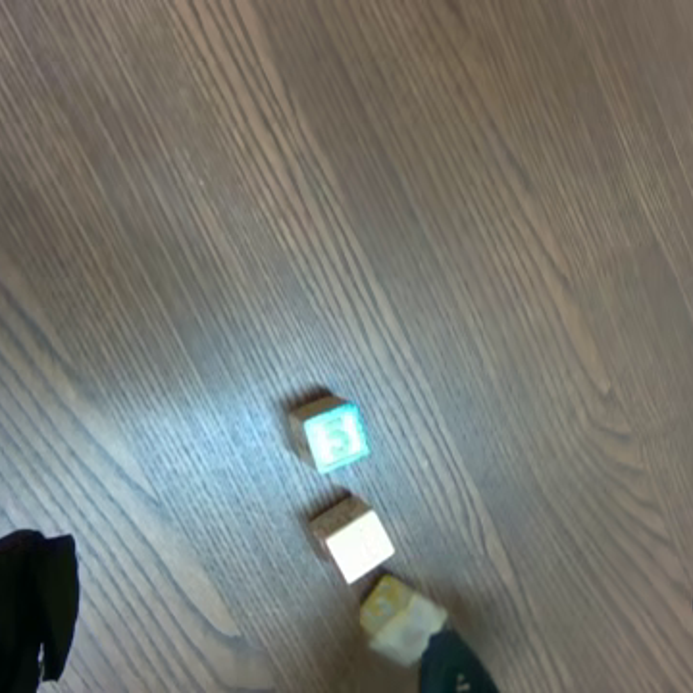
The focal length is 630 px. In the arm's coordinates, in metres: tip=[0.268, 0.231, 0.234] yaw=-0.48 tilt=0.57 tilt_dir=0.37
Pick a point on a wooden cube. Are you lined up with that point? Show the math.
Wooden cube: pixel (349, 530)
Where the gripper would land: (174, 394)
Error right in the image ≈ 0.084 m
Error up in the image ≈ -0.070 m
Image right, in the arm's axes = (cos(yaw), sin(yaw)) = (cos(-0.48), sin(-0.48)) = (0.887, -0.462)
Image up, in the arm's axes = (-sin(yaw), cos(yaw)) = (0.462, 0.887)
Move = error right · image right + error up · image up = 0.084 · (0.887, -0.462) + (-0.070) · (0.462, 0.887) = (0.042, -0.101) m
Target = tip + move = (0.268, 0.231) + (0.042, -0.101) = (0.310, 0.130) m
Length of the move = √(0.042² + (-0.101)²) = 0.109 m
Lined up (within 0.02 m)? 0.109 ≥ 0.02, so no
